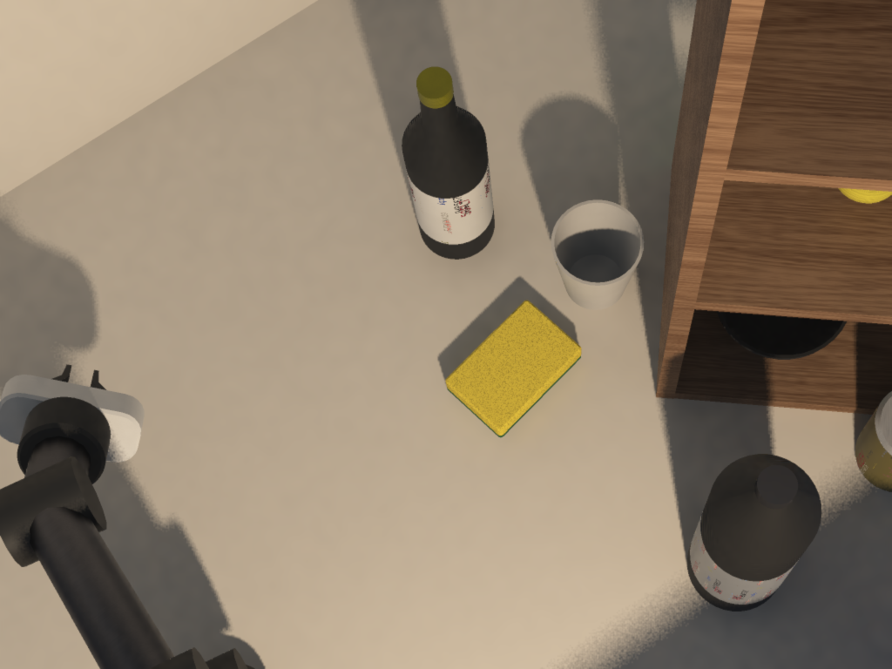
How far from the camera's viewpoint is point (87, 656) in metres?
1.490

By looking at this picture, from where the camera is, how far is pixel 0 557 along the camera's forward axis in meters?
1.526

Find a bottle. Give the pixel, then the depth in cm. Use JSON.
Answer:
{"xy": [753, 531], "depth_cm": 122.2}

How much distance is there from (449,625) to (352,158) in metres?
0.487

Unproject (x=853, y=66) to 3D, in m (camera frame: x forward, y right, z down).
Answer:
(1.057, 0.269, -0.177)

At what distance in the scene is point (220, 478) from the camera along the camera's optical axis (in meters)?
1.537

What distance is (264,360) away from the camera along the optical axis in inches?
61.91

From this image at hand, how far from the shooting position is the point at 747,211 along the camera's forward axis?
1299 mm

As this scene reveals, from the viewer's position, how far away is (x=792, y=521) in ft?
3.984

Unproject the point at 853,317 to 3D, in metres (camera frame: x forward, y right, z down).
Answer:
(1.272, 0.324, -0.014)

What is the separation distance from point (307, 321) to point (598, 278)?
0.289 metres

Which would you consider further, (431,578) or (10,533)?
(431,578)

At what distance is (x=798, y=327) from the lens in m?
1.523

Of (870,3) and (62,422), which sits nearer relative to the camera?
(870,3)

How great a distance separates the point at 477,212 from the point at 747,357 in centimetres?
29.2

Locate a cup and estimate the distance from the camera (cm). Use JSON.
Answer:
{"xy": [597, 252], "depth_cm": 157.6}

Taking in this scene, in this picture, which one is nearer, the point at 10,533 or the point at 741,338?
the point at 10,533

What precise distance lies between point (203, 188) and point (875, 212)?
0.690 m

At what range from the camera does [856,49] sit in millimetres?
1061
